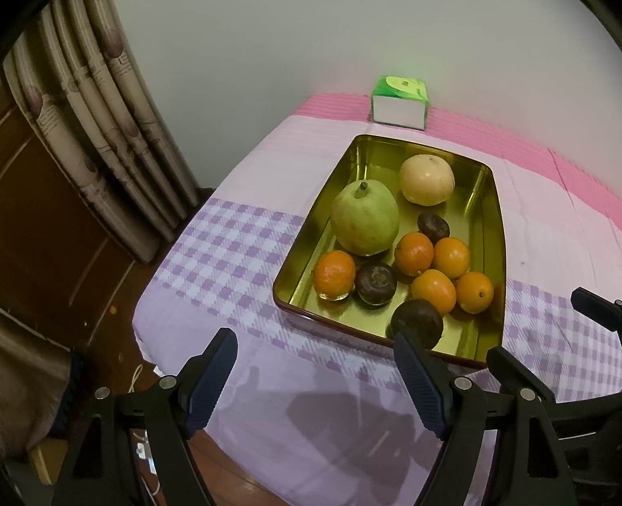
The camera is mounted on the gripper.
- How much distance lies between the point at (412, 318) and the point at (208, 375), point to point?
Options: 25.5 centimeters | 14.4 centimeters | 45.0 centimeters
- 14.4 centimeters
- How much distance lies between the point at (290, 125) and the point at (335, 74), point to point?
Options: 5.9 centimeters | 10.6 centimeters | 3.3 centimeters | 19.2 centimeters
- 19.2 centimeters
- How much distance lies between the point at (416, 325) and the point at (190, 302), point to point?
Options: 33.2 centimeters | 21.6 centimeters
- 21.6 centimeters
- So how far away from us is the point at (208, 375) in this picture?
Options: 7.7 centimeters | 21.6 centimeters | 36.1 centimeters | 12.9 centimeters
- 7.7 centimeters
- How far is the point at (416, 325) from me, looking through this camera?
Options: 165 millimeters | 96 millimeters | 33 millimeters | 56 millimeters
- 165 millimeters
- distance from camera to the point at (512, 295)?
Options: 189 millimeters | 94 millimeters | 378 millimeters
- 189 millimeters
